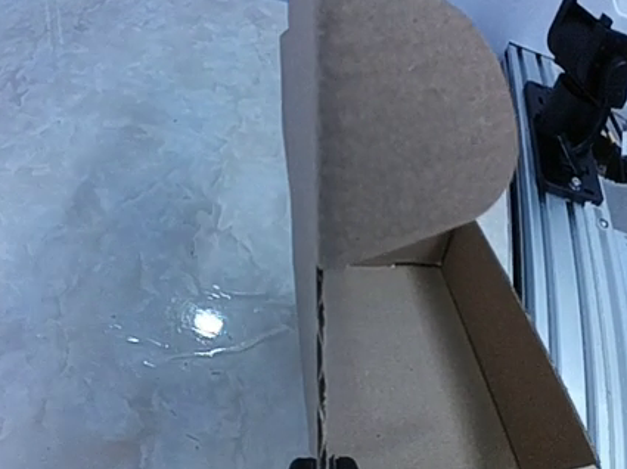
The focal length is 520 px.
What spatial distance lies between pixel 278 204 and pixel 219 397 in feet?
0.507

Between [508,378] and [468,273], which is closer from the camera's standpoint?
[508,378]

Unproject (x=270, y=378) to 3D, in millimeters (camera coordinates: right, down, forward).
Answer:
(-24, 81, 286)

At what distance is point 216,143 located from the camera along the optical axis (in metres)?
0.410

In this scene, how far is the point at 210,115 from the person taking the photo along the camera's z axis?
0.432 m

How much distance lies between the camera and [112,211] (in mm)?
345

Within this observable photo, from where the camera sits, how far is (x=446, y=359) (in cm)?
25.6

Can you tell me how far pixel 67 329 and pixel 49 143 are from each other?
0.175 metres

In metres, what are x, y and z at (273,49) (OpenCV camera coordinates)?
(-0.042, -0.195, 0.526)

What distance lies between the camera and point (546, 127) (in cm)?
48.7

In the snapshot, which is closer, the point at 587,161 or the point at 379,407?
the point at 379,407

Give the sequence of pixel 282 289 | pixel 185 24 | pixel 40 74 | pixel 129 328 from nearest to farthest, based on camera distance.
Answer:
pixel 129 328, pixel 282 289, pixel 40 74, pixel 185 24

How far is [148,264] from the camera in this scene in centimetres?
32.1

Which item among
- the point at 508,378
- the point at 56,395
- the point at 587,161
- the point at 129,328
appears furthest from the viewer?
the point at 587,161

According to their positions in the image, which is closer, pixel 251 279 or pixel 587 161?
pixel 251 279

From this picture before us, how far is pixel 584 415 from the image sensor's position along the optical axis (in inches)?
11.67

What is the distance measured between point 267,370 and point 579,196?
32.8cm

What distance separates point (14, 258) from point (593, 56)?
483 millimetres

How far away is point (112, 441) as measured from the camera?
0.799ft

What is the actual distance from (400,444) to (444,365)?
0.054 metres

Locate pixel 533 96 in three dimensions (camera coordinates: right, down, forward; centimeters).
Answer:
(25.1, -15.6, 54.6)

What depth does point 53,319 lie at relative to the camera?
283 mm

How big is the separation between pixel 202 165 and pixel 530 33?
51.5 centimetres
